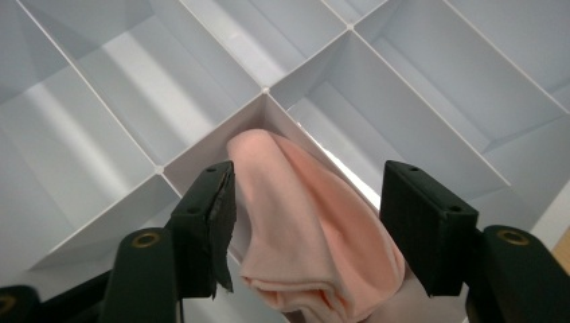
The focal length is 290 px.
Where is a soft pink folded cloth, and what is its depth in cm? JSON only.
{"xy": [316, 236], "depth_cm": 10.6}
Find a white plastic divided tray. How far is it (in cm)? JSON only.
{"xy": [135, 81], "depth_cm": 18.4}
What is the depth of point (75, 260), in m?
0.13
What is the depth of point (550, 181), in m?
0.12
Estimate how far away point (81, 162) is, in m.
0.17
